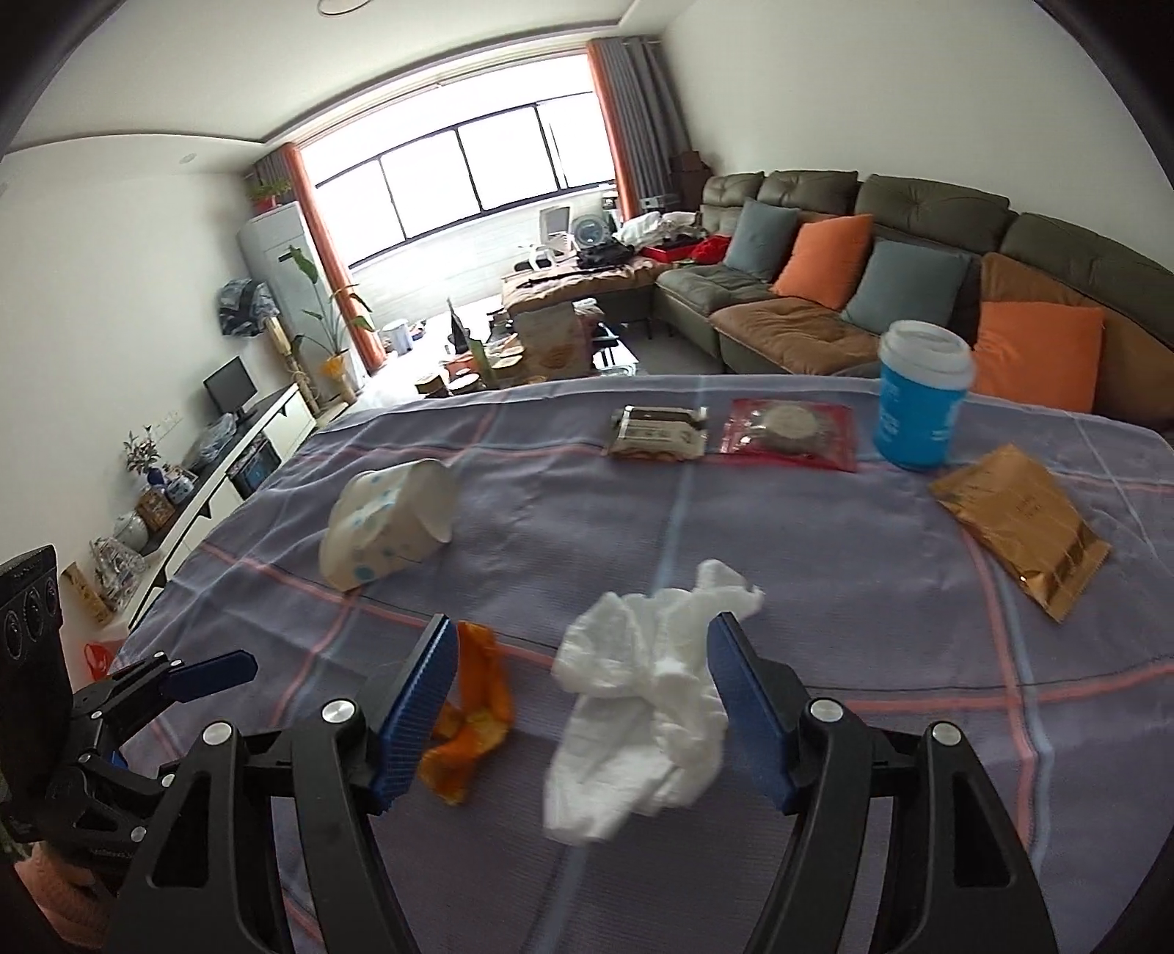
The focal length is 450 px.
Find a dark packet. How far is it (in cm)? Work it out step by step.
Pixel: (657, 434)
Opposite edges: (613, 429), (705, 436)
Size in pixels = √((705 - 613)² + (436 - 429)²) = 92 px
Physical size ≈ 5.8 cm
Distance from the camera = focal length · physical size / size in pixels = 450 · 5.8 / 92 = 28.4 cm
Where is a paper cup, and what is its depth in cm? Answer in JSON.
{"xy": [389, 525], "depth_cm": 22.0}
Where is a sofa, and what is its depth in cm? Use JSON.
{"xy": [841, 329], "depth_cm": 111.4}
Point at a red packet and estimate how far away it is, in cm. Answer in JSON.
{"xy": [789, 434], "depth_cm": 24.5}
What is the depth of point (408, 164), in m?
3.369
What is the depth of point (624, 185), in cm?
282.8
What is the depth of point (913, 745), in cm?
6.1
